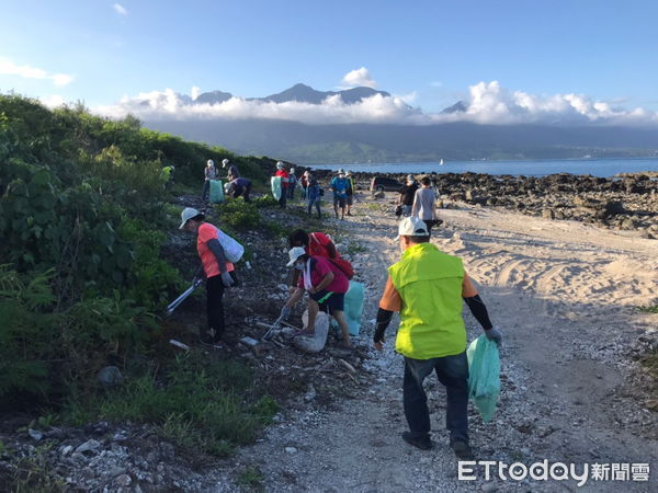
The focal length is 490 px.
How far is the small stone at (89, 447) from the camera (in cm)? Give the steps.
Opposite edges: (76, 448), (100, 445)
Physical size ≈ 16.6 cm
Size in pixels = √((100 - 76)² + (448 - 445)²) = 24 px
Depth = focal length × physical size / size in pixels = 490 × 16.6 / 24 = 338.9 cm
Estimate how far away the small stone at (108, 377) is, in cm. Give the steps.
Opposite edges: (97, 376), (122, 376)
Physical size ≈ 23.3 cm
Size in pixels = 122 - 97 = 25 px
Depth = focal length × physical size / size in pixels = 490 × 23.3 / 25 = 456.7 cm
